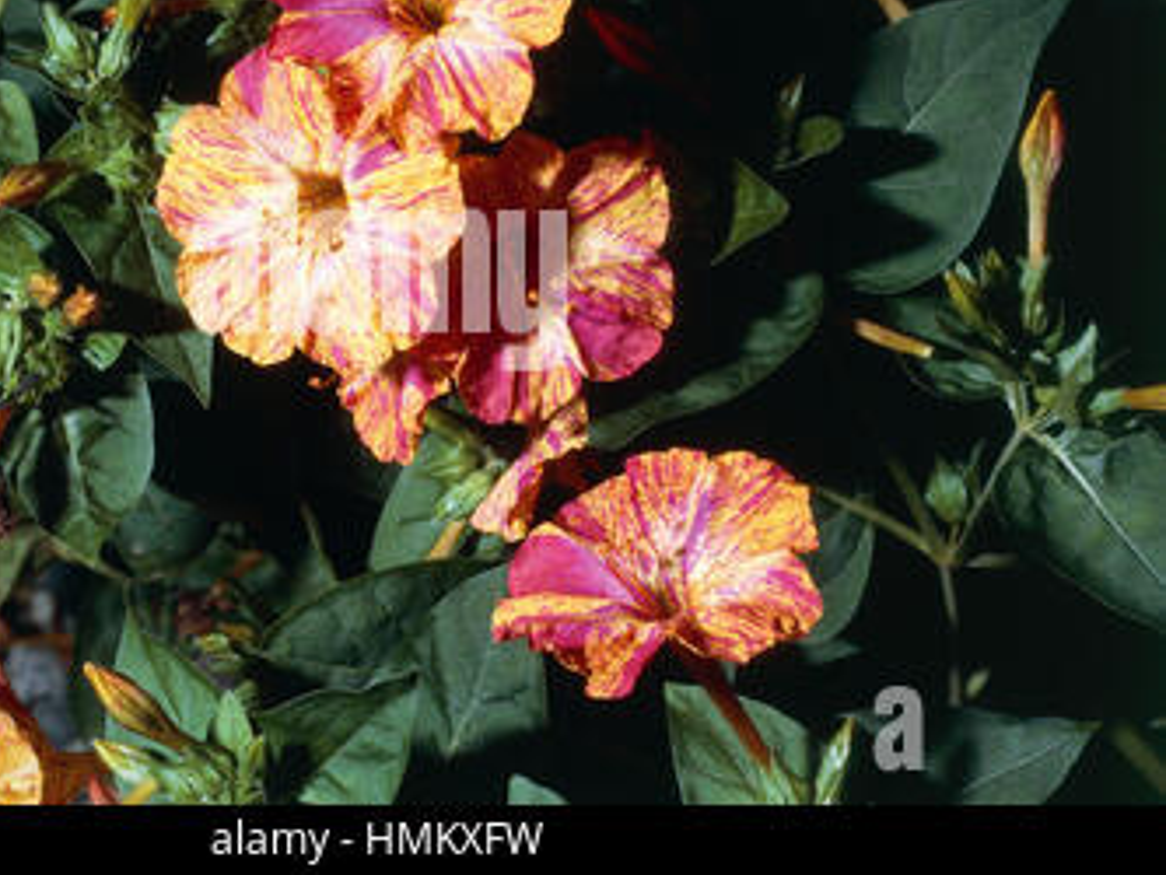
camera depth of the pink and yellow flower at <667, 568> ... 23.3 centimeters
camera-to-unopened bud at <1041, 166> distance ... 24.4 centimeters
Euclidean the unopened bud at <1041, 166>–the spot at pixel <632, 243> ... 5.0 centimeters
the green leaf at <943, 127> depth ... 25.8 centimeters
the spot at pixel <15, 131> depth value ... 25.8 centimeters
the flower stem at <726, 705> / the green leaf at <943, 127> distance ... 7.4 centimeters
